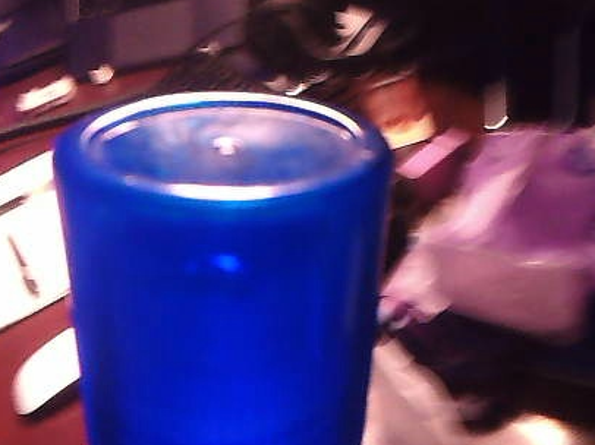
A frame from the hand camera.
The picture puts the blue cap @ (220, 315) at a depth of seven centimetres.
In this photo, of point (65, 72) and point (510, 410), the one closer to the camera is point (510, 410).
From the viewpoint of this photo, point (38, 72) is one hundred eleven centimetres away.
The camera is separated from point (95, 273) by seven centimetres.
